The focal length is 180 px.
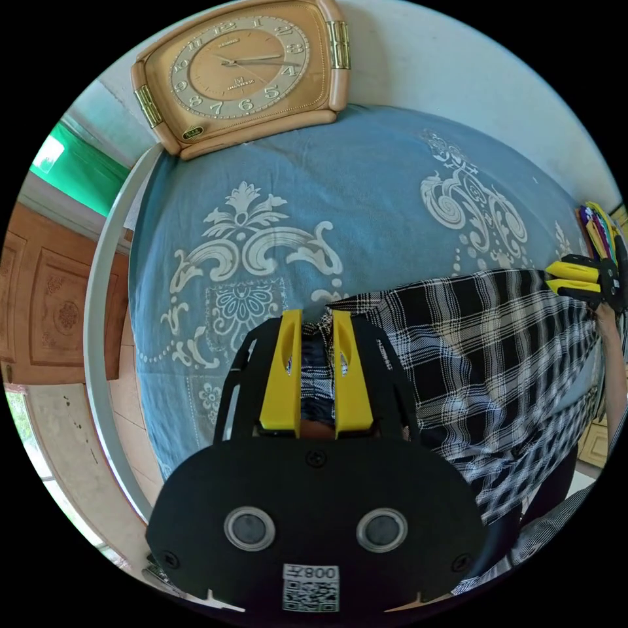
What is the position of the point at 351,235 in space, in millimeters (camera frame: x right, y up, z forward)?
(40, 94, 192)

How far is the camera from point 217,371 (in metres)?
0.19

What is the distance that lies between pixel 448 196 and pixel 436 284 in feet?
0.49

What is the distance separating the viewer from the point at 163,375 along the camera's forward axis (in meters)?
0.19

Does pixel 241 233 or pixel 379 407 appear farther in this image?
pixel 241 233

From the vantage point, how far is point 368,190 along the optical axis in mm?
195

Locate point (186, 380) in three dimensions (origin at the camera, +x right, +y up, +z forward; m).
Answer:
(-0.162, -0.076, 0.190)

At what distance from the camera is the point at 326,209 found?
0.648 ft

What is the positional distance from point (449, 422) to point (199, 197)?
462mm

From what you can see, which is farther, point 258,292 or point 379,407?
point 258,292

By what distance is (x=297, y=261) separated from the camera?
19.4cm

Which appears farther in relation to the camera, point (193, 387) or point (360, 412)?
point (193, 387)

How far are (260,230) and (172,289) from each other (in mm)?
145

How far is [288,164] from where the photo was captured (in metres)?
0.21

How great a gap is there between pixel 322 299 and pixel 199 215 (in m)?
0.22

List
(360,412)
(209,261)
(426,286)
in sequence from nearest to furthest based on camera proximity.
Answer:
(360,412)
(426,286)
(209,261)

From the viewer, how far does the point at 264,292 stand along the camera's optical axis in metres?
0.19

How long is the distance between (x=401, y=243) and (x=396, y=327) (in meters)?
0.10

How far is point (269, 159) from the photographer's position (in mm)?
214

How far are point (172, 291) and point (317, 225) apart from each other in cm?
20.9

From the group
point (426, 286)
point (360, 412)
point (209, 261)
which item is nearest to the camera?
point (360, 412)

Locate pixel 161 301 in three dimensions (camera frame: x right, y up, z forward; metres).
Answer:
(-0.216, 0.025, 0.203)

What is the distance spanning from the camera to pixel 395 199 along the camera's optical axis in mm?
191
